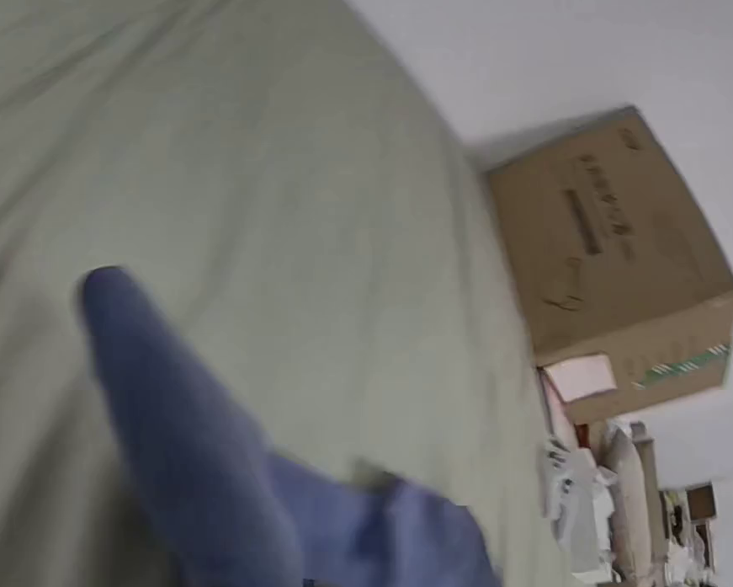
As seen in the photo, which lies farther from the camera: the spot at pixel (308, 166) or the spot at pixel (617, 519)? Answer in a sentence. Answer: The spot at pixel (617, 519), it's more distant.
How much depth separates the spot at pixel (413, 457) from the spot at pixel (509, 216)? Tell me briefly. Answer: 0.844 m farther.
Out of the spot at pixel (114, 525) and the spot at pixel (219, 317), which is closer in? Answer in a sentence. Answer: The spot at pixel (114, 525) is the nearer one.
